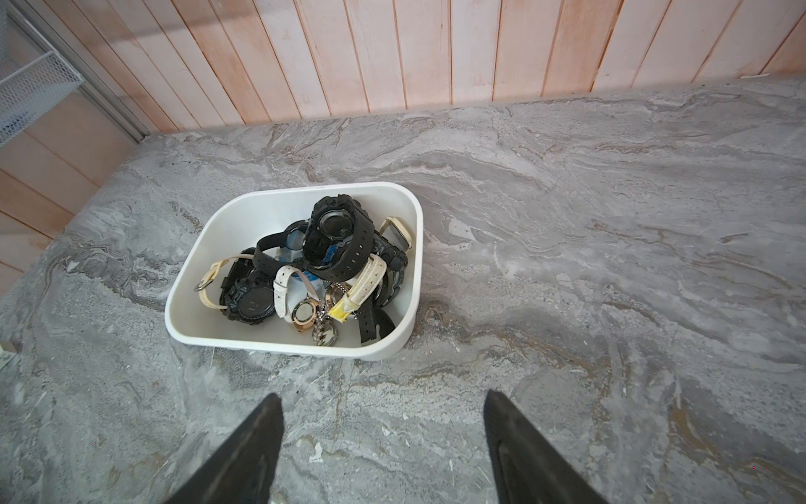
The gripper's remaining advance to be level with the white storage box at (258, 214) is 0.266 m.
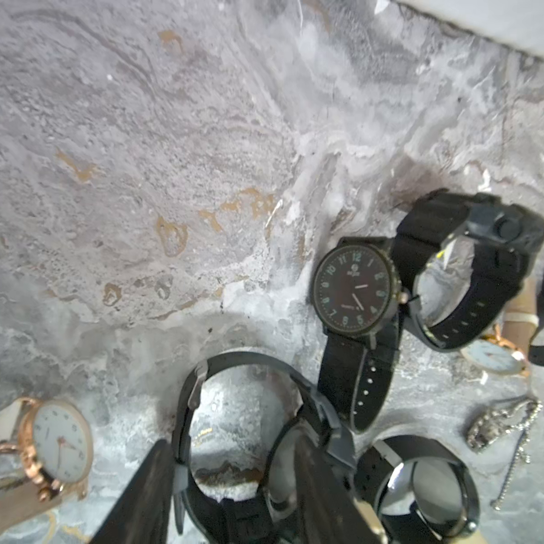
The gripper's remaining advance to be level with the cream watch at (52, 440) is 0.009 m.
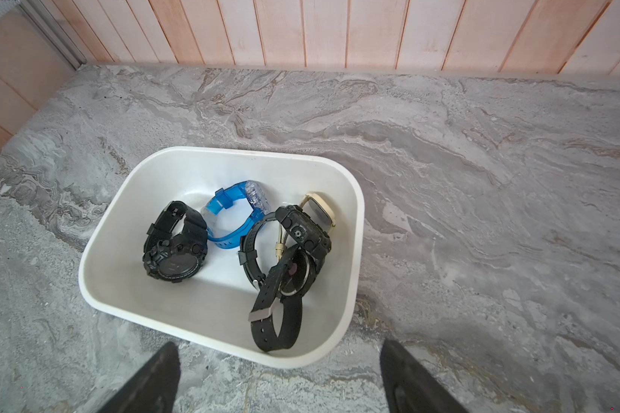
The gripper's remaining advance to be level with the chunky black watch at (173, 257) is 0.134 m.
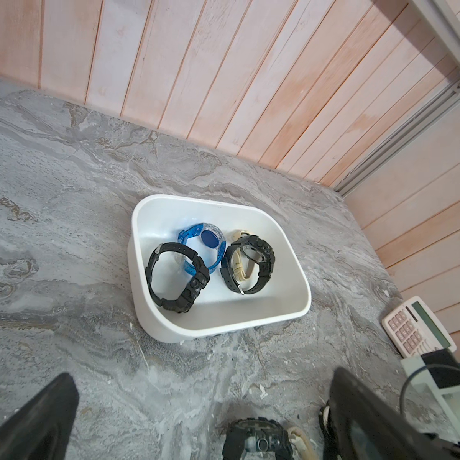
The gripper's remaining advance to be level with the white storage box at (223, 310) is 0.200 m.
